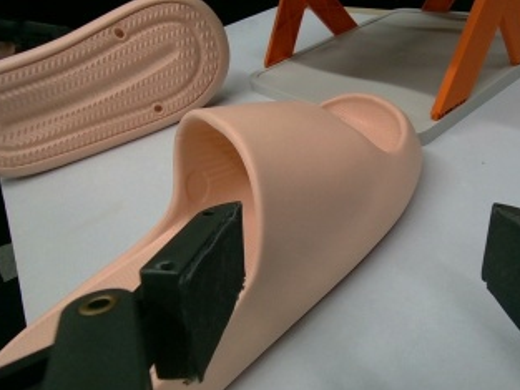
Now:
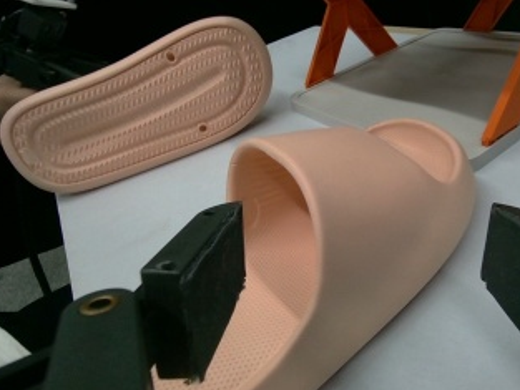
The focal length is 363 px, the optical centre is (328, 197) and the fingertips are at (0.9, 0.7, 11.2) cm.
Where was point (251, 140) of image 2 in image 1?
[196, 112]
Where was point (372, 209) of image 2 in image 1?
[314, 177]
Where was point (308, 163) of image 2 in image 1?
[248, 131]
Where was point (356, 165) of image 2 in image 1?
[298, 134]
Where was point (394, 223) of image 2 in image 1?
[337, 190]
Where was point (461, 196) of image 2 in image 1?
[406, 167]
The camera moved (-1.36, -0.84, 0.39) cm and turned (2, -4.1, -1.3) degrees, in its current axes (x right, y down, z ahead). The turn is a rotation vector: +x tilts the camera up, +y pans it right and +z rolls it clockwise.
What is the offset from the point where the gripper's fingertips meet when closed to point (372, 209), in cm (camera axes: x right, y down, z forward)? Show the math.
In image 1: (314, 177)
Lens distortion: small
Corrected for the turn = (314, 177) rotated by (-2, 4.1, 1.3) degrees = (340, 190)
Shift in x = 340 - 372 = -32 px
Pixels from centre = 340 - 328 = 12 px
Depth = (focal length · move right - pixels from centre · move ahead) / shift = (363 · (-1.36) - 12 · 0.39) / (-32) = (-493.68 - 4.68) / (-32) = -498.36 / (-32) = 15.6 cm
Right of the camera = (x - centre x) · depth / focal length = (372 - 328) · 15.6 / 363 = 1.9 cm
Down from the camera = (y - centre y) · depth / focal length = (209 - 197) · 15.6 / 363 = 0.5 cm
From the fingertips = (right, down, depth) - fingertips = (1.9, 0.5, 15.6) - (0.9, 0.7, 11.2) = (1.0, -0.2, 4.4) cm
Between the fingers? no
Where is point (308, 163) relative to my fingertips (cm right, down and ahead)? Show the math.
In image 1: (248, 131)
Lens distortion: small
Corrected for the turn = (248, 131) rotated by (-2, 4.1, 1.3) degrees = (277, 143)
Shift in x = 277 - 308 = -31 px
Pixels from centre = 277 - 328 = -51 px
Depth = (focal length · move right - pixels from centre · move ahead) / shift = (363 · (-1.36) - (-51) · 0.39) / (-31) = (-493.68 - (-19.89)) / (-31) = -473.79 / (-31) = 15.3 cm
Right of the camera = (x - centre x) · depth / focal length = (308 - 328) · 15.3 / 363 = -0.8 cm
Down from the camera = (y - centre y) · depth / focal length = (163 - 197) · 15.3 / 363 = -1.4 cm
From the fingertips = (right, down, depth) - fingertips = (-0.8, -1.4, 15.3) - (0.9, 0.7, 11.2) = (-1.7, -2.1, 4.1) cm
Between the fingers? no
